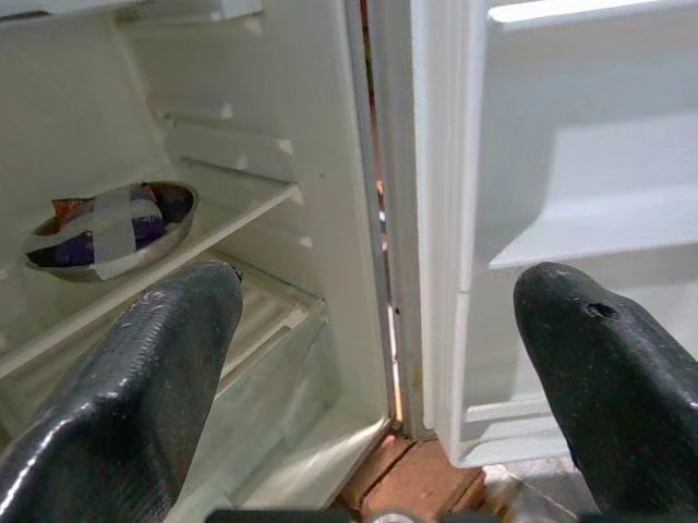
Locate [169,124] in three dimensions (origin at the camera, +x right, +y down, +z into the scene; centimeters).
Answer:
(-24.8, -18.6, 59.5)

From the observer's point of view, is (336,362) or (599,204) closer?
(599,204)

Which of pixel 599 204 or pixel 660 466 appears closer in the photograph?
pixel 660 466

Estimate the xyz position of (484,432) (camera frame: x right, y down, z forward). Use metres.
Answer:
(0.177, 0.228, 0.588)

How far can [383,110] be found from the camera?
397 mm

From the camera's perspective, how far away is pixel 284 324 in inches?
22.41

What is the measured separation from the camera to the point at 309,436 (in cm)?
69.8

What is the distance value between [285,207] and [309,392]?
0.295m

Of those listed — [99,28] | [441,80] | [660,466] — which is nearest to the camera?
[660,466]

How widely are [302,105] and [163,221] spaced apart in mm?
181

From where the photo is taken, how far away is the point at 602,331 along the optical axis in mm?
70

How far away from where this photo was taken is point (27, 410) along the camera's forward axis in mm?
483

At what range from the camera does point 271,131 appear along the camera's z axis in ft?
1.607

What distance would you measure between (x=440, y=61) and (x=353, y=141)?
0.454 ft

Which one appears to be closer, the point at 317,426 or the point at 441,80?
the point at 441,80

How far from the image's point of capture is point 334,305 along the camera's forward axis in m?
0.616

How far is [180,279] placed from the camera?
8.3 cm

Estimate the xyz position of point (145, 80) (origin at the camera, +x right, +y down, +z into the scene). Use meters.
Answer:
(-0.269, -0.237, 0.570)

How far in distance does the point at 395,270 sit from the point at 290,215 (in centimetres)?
15.2

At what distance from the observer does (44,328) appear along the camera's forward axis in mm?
377

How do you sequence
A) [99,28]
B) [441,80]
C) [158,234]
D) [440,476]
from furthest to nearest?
[440,476] > [99,28] > [158,234] > [441,80]

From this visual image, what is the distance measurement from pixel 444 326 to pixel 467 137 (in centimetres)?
22.1

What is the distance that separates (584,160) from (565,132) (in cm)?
3.9
